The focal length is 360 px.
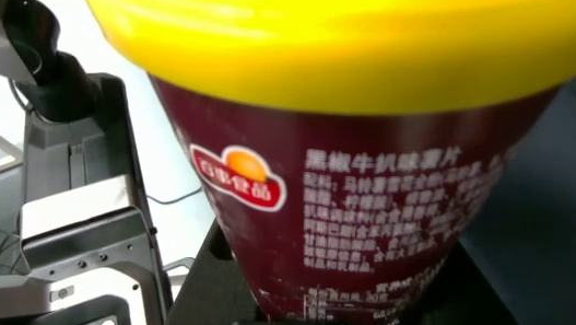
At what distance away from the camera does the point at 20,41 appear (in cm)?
40.2

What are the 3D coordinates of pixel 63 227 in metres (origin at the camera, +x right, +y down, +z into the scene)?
(-0.273, 0.079, 0.434)

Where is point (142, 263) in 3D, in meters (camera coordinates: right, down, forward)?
(-0.179, 0.124, 0.438)

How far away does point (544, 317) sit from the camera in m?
0.238

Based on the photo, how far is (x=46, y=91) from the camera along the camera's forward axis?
0.465 m

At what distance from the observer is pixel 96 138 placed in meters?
0.507

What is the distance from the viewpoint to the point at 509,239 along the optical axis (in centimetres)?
26.6

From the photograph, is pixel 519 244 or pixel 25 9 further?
pixel 25 9

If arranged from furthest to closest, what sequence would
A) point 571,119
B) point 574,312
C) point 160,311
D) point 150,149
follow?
point 150,149
point 160,311
point 571,119
point 574,312

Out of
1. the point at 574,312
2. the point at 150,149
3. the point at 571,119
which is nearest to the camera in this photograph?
the point at 574,312

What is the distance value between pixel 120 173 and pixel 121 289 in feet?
0.500

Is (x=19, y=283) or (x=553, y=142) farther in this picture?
(x=19, y=283)

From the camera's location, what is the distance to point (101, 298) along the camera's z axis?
40.0 centimetres

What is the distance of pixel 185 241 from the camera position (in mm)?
1236

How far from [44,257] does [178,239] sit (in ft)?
2.733

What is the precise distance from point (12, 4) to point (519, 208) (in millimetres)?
538

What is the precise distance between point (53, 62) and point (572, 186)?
56.3cm

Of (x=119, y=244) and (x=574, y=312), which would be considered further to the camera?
(x=119, y=244)

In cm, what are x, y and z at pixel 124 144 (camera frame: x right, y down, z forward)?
(-23.1, -2.4, 50.4)

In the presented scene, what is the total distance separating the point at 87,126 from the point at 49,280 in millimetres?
213

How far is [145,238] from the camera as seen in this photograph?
1.496 feet

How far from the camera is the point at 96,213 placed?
44.3 centimetres

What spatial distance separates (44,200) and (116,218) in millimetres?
99
